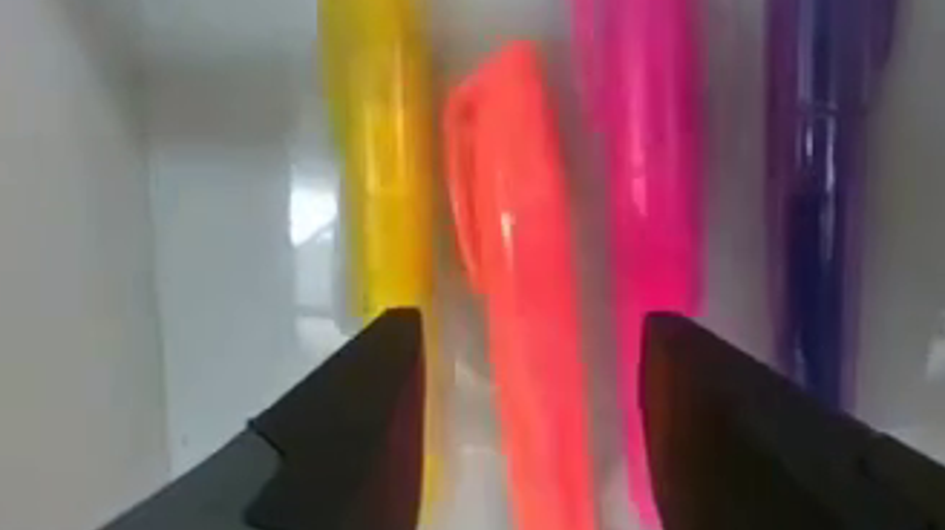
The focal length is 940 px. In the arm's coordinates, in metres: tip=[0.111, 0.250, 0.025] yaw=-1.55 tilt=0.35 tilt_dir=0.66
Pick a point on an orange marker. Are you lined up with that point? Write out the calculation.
Orange marker: at (508, 200)
Going straight down, the gripper lands at: (565, 328)
Error right in the image ≈ -0.007 m
Error up in the image ≈ 0.017 m
Image right, in the arm's axes = (cos(yaw), sin(yaw)) = (cos(-1.55), sin(-1.55)) = (0.021, -1.000)
Image up, in the arm's axes = (-sin(yaw), cos(yaw)) = (1.000, 0.021)
Move = error right × image right + error up × image up = -0.007 × (0.021, -1.000) + 0.017 × (1.000, 0.021) = (0.017, 0.007) m
Goal = tip + move = (0.111, 0.250) + (0.017, 0.007) = (0.128, 0.257) m
Length of the move = √(0.017² + 0.007²) = 0.018 m
Lined up (within 0.02 m)? 0.018 < 0.02, so yes
